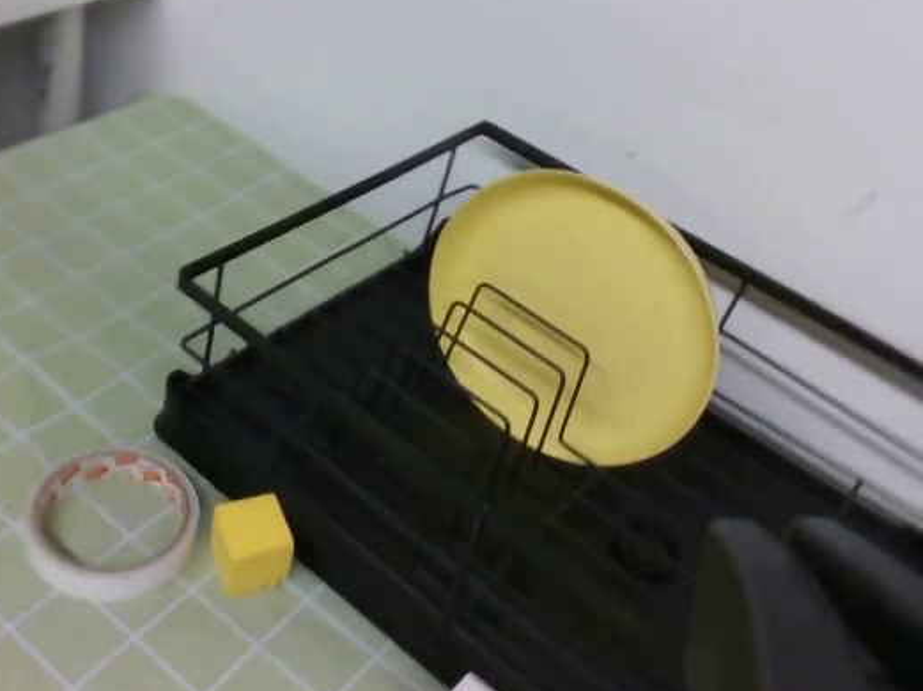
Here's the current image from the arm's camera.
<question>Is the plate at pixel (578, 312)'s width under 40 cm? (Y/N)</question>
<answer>Y</answer>
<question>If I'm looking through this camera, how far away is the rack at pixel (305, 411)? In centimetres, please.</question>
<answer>64.0 cm</answer>
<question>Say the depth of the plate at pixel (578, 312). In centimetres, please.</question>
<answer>63.8 cm</answer>
